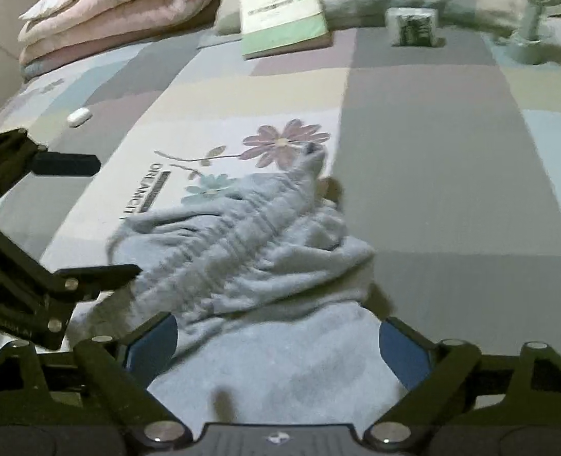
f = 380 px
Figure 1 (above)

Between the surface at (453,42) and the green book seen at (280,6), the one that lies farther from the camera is the green book seen at (280,6).
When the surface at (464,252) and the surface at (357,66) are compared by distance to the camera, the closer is the surface at (464,252).
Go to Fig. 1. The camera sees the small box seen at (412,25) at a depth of 53.4 cm.
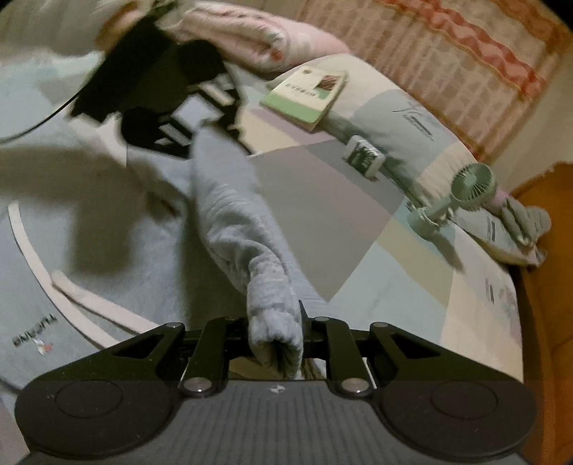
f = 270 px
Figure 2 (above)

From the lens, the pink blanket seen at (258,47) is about 82.1 cm away.
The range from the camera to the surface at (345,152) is 56.1 cm.
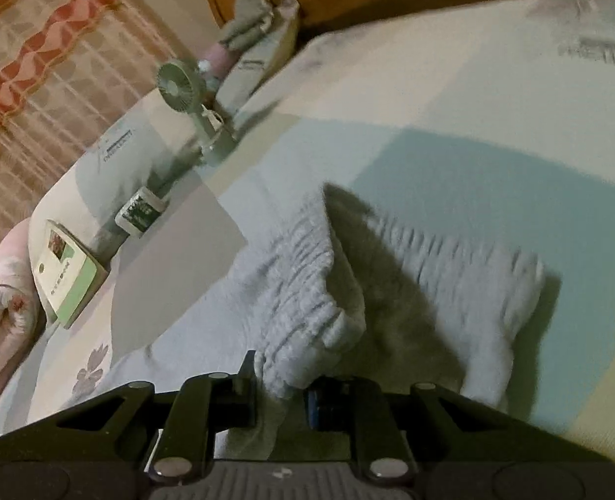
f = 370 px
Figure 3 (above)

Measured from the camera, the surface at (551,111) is 19.5 cm away.
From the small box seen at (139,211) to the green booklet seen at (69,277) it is 25.2 cm.
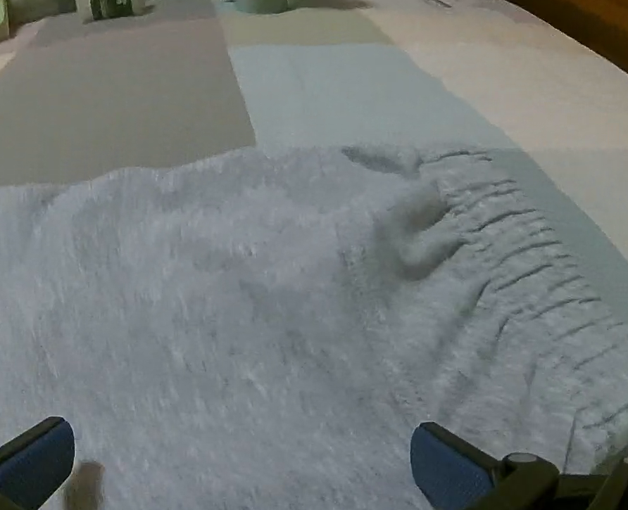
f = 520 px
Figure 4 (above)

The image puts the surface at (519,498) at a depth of 7.5 cm.
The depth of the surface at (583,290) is 21.4 cm.
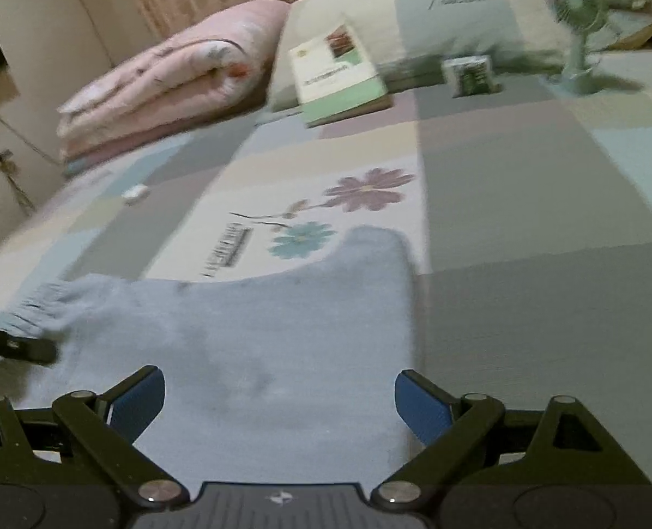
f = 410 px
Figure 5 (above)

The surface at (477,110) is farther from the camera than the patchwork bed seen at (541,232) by 24.7 cm.
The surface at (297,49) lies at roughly 80.3 cm from the camera.
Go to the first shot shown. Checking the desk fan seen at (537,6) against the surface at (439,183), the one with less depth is the surface at (439,183).
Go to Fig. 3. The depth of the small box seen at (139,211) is 62.6 cm.
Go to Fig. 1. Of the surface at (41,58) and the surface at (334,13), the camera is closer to the surface at (334,13).
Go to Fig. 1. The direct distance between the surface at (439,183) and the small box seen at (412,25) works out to 34.6 cm.
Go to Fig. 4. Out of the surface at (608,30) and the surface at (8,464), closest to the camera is the surface at (8,464).
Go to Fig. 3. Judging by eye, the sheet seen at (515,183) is 18.4 cm from the camera.
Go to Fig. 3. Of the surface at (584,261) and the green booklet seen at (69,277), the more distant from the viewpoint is the green booklet seen at (69,277).
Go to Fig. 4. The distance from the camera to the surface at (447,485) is 11.0 cm.
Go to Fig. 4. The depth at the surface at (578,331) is 19.6 cm.
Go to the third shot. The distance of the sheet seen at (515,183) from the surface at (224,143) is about 52.1 cm.
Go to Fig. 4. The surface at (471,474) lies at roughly 10.0 cm from the camera.
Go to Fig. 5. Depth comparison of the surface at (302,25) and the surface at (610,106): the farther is the surface at (302,25).
